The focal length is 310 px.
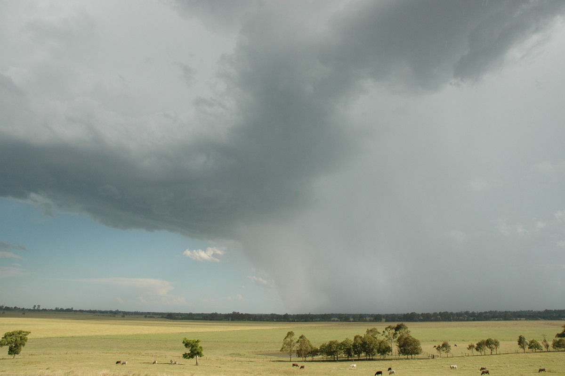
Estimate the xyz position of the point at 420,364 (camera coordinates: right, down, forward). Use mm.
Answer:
(35293, 45154, 79938)

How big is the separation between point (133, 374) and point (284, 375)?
26.1 meters

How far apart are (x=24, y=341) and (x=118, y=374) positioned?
46.2m

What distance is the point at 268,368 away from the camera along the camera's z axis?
7125 cm

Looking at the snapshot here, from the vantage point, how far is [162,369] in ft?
204

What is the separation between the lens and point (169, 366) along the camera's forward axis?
225 feet

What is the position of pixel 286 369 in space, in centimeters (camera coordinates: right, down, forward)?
(101, 4081, 7056)

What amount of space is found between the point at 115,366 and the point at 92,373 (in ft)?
41.6

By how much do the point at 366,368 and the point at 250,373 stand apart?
106 feet

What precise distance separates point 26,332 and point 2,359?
790cm

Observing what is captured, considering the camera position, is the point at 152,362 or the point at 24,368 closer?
the point at 24,368

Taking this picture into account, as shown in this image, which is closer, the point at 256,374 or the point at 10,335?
the point at 256,374

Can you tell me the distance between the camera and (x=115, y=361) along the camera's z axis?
70.6 meters

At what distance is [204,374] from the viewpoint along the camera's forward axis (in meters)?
54.2

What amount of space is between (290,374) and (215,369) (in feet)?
52.6

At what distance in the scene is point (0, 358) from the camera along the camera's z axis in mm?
73062

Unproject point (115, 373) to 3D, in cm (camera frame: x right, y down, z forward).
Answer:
(-2677, 2971, 5006)

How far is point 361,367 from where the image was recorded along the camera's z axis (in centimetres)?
7862

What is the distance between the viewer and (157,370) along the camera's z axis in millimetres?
60250

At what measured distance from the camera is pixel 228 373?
57.5m

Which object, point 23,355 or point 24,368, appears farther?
point 23,355
